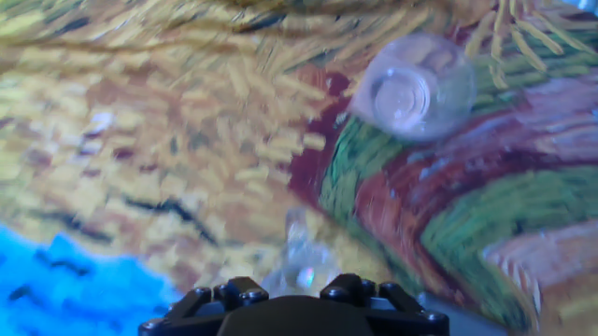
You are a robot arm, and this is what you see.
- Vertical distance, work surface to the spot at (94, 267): 0 centimeters
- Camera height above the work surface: 45 centimeters
